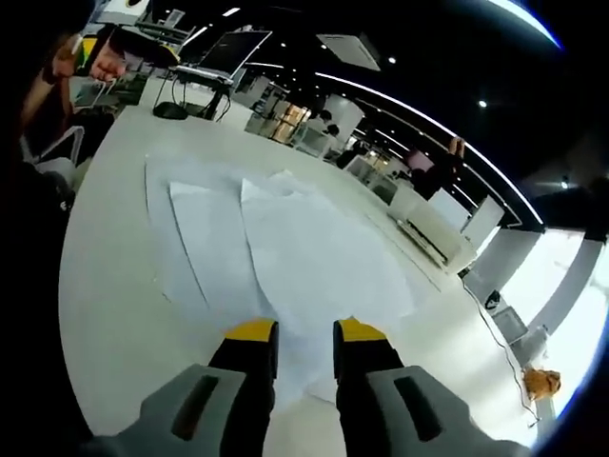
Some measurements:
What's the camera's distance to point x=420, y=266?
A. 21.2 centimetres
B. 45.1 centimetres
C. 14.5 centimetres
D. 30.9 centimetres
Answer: B
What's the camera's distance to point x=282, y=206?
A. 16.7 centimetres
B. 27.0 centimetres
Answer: B
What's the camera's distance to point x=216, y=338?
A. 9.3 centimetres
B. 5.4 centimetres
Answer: A
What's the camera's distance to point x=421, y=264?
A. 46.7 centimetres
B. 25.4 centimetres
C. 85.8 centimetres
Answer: A
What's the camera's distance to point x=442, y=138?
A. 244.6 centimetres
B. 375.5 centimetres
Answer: B
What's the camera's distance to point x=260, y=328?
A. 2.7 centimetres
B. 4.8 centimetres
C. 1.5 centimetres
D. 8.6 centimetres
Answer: D
